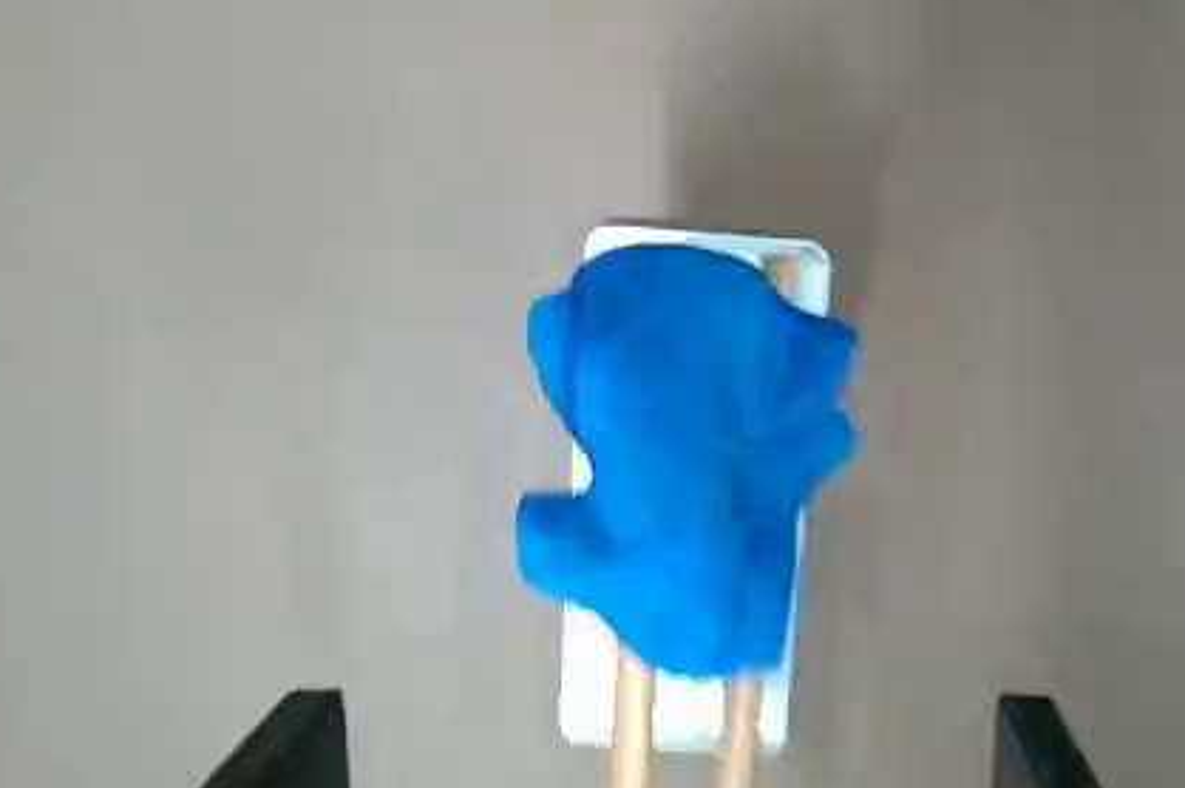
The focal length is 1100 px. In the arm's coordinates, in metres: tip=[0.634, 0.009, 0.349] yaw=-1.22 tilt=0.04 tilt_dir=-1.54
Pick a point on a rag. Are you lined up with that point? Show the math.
Rag: at (684, 440)
Going straight down, the gripper lands at: (698, 448)
Gap right in the image: about -0.004 m
Gap up in the image: about 0.003 m
Image right, in the arm's axes = (cos(yaw), sin(yaw)) = (cos(-1.22), sin(-1.22)) = (0.344, -0.939)
Image up, in the arm's axes = (-sin(yaw), cos(yaw)) = (0.939, 0.344)
Move = gap right * image right + gap up * image up = -0.004 * (0.344, -0.939) + 0.003 * (0.939, 0.344) = (0.001, 0.005) m
Goal = tip + move = (0.634, 0.009) + (0.001, 0.005) = (0.635, 0.014) m
Distance to move = sqrt(0.001^2 + 0.005^2) = 0.005 m
Lined up (within 0.02 m)? 0.005 < 0.02, so yes
